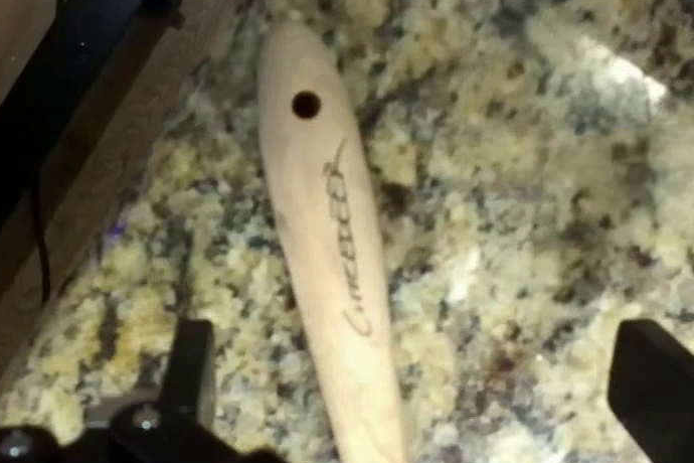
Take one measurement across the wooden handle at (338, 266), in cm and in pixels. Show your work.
Physical size ≈ 2.0 cm
Edges: (292, 278), (381, 257)
Size in pixels = √((381 − 292)² + (278 − 257)²) = 91 px
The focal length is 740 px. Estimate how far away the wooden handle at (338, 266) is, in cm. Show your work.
Depth = focal length × physical size ÷ size in pixels = 740 × 2.0 ÷ 91 = 16.3 cm
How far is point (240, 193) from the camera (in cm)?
17.7
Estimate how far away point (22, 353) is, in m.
0.188
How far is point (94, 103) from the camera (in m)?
1.006
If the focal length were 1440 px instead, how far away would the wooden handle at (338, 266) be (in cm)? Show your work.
Depth = focal length × physical size ÷ size in pixels = 1440 × 2.0 ÷ 91 = 31.6 cm
